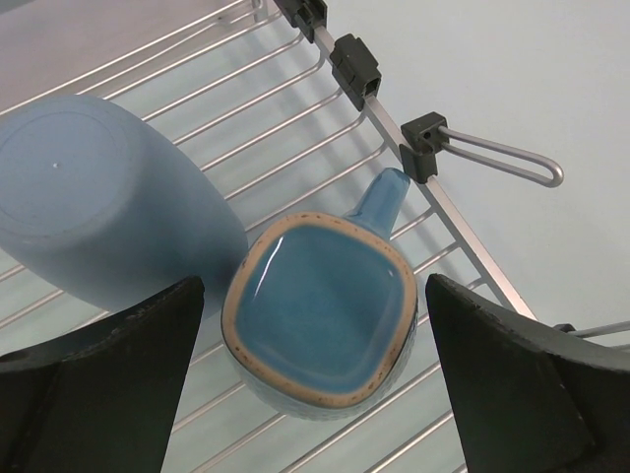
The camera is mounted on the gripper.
Input: Relative to the blue handled mug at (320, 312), is the pale blue cup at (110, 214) on the left or the right in the image?
Output: left
Input: On which side of the dish rack at (234, 84) does the gripper appear in the picture, right or left?
Output: right
Input: Would carrying the dish rack at (234, 84) to the pale blue cup move it farther from the camera or closer to the camera?
Output: closer
Input: Does moving the dish rack at (234, 84) to where the blue handled mug is mean moving it farther from the camera or closer to the camera?
Output: closer
Input: Vertically in the frame, which direction is the pale blue cup from the dish rack at (234, 84): down or up?
Output: down
Input: In screen terms, is the pale blue cup up or down from the blue handled mug?
Output: up
